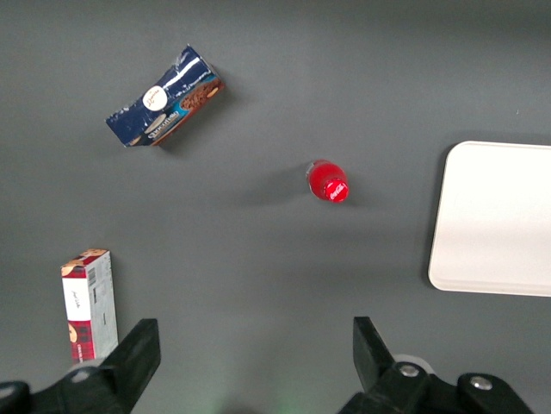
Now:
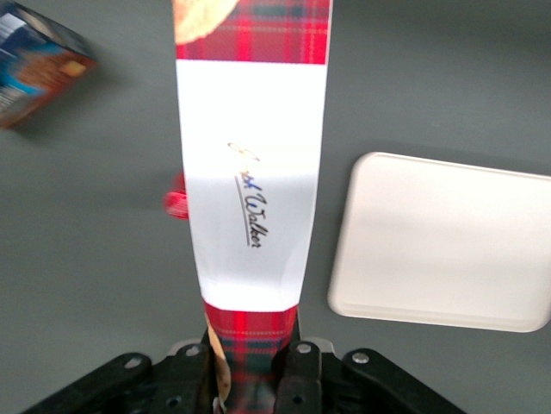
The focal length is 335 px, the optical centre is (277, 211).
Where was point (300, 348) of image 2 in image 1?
on the gripper
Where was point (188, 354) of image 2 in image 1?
on the gripper
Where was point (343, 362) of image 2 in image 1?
on the gripper
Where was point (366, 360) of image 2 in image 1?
on the gripper
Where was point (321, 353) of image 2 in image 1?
on the gripper
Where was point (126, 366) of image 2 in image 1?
on the gripper
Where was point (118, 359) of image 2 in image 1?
on the gripper
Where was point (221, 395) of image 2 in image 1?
moved
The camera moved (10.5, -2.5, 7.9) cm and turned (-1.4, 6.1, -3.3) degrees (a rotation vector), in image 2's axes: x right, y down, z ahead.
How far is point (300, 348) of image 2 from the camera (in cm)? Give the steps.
Match in image 1: it moves with the camera, so can't triangulate
Estimated depth ≈ 11.6 cm
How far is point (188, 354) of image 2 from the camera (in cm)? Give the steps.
Match in image 1: it moves with the camera, so can't triangulate
Estimated depth ≈ 11.5 cm
